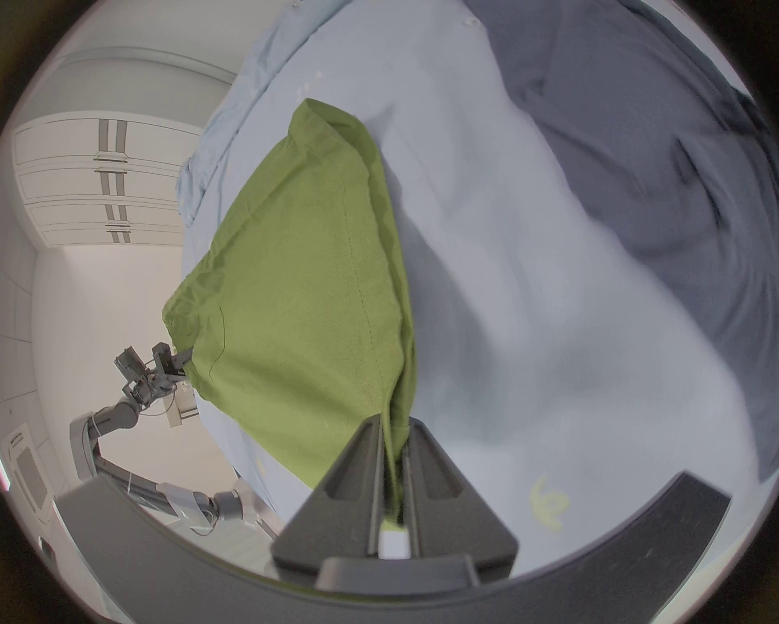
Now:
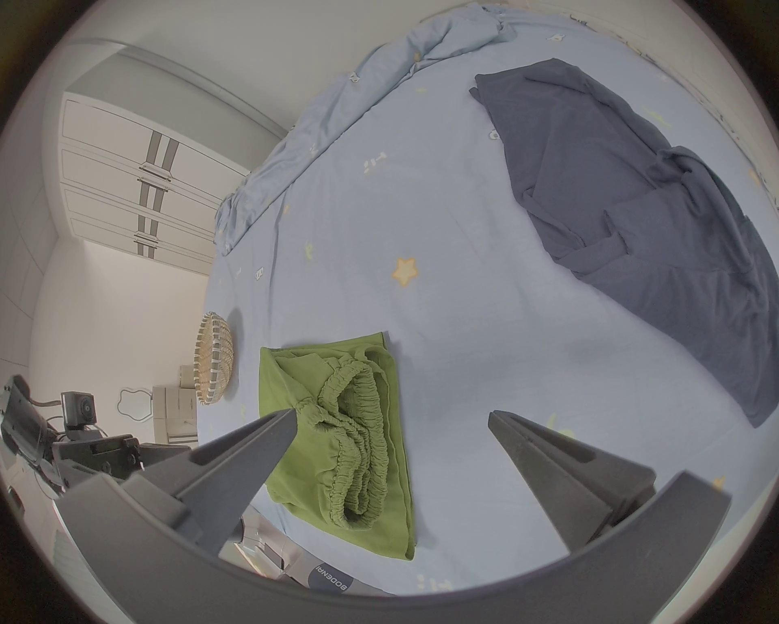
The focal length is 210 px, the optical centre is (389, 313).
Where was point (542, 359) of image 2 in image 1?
[544, 403]
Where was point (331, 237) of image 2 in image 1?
hidden
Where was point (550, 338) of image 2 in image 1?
[565, 369]
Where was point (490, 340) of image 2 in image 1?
[458, 360]
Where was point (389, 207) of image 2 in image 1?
hidden
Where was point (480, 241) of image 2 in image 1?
[446, 174]
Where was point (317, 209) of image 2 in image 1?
[251, 159]
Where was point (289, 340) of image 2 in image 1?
hidden
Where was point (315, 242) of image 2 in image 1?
hidden
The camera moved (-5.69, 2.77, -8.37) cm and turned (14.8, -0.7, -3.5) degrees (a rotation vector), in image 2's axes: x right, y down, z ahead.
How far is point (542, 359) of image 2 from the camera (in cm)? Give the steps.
Match in image 1: (544, 403)
Lens distortion: too large to triangulate
Depth by eye ≈ 15.0 cm
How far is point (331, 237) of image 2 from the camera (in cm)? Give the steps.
Match in image 1: hidden, so can't triangulate
Depth by eye ≈ 34.4 cm
